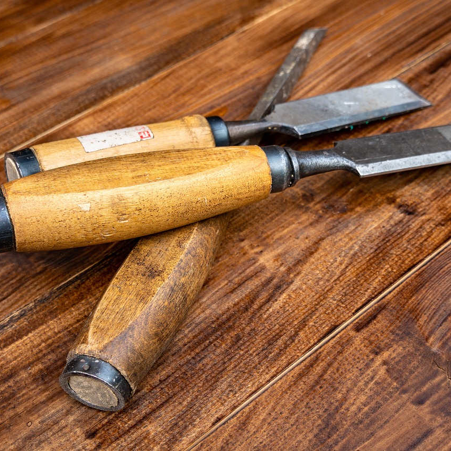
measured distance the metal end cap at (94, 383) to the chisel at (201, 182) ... 9.6 cm
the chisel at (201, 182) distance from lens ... 38.4 cm
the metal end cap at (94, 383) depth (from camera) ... 35.4 cm
